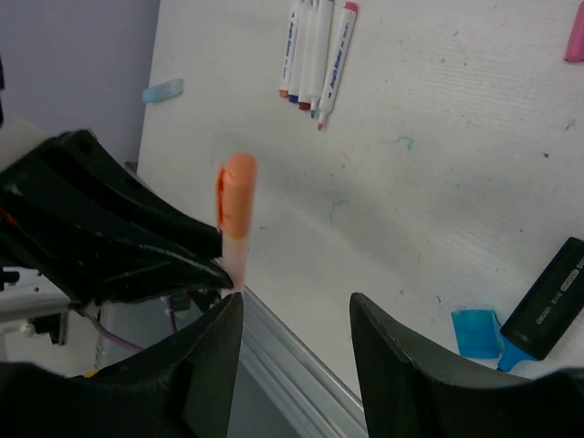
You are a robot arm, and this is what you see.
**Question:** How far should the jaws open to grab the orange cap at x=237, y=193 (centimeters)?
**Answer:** About 1.8 centimeters.

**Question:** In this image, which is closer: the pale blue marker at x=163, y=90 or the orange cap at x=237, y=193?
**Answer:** The orange cap.

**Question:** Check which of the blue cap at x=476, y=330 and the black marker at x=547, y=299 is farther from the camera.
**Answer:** The blue cap.

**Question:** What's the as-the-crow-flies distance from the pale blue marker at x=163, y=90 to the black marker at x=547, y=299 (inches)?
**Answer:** About 22.7 inches.

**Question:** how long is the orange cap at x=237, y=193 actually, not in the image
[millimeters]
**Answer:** About 42 millimeters.

